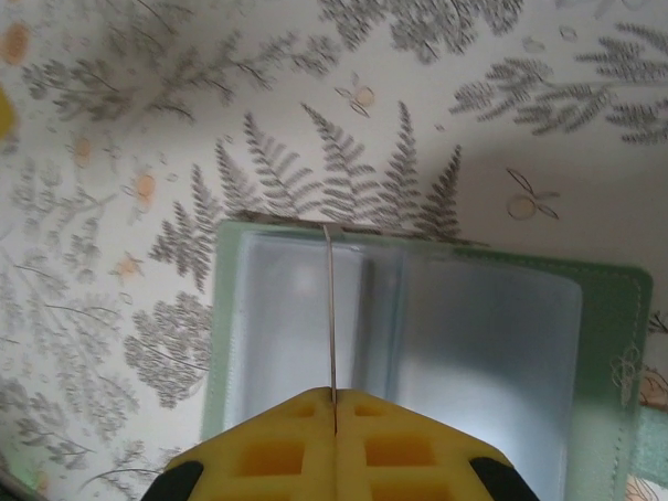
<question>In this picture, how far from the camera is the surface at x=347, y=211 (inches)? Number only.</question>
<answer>6.8</answer>
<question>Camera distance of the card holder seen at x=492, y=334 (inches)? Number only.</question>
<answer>5.7</answer>
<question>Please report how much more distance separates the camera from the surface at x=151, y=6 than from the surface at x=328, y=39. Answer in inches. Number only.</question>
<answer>1.8</answer>
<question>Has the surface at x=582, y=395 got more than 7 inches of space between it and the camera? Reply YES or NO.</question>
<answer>NO.</answer>
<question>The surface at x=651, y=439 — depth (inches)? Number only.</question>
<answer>5.0</answer>
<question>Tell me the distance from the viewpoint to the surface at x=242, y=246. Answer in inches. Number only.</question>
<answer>7.7</answer>
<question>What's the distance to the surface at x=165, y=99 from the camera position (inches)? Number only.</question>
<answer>8.6</answer>
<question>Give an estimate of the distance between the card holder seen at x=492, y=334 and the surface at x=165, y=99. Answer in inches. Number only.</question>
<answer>7.5</answer>
